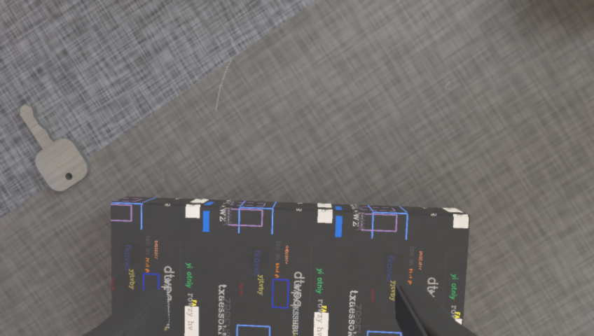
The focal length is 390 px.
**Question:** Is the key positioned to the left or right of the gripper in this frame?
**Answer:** left

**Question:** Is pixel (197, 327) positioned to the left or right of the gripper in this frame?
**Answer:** left

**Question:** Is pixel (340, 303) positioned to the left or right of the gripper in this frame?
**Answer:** right

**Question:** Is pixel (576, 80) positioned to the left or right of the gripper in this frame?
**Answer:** right

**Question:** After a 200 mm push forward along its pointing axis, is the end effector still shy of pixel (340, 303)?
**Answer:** no

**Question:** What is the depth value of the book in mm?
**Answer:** 194 mm

